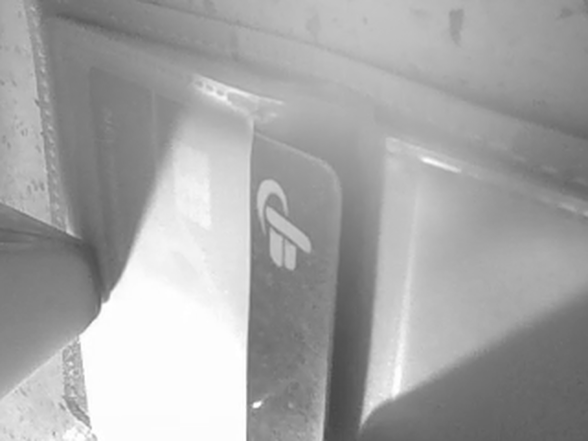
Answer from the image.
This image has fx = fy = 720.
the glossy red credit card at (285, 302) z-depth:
3.7 in.
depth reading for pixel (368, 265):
3.3 in.
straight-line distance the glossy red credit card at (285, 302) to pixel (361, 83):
1.2 in.
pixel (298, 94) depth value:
3.4 in.
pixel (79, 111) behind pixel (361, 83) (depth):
1.6 in.
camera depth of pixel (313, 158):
3.2 in.
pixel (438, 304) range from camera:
3.1 in.
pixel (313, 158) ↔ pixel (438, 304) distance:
0.8 in.
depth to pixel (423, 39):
3.0 in.
